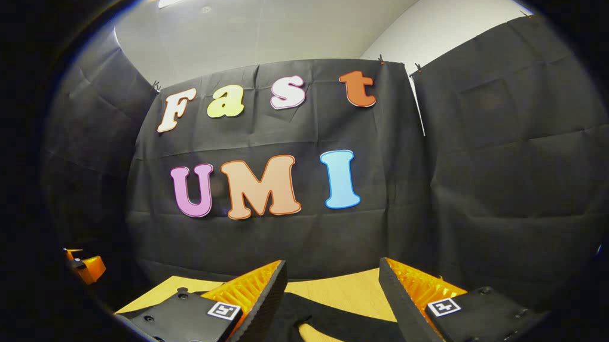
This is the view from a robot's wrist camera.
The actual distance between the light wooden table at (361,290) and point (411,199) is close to 55 centimetres.
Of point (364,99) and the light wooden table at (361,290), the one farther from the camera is point (364,99).
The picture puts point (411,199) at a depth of 85 centimetres.
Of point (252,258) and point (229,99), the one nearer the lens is point (252,258).
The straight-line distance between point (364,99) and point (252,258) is 109 centimetres.
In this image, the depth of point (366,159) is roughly 91 centimetres.
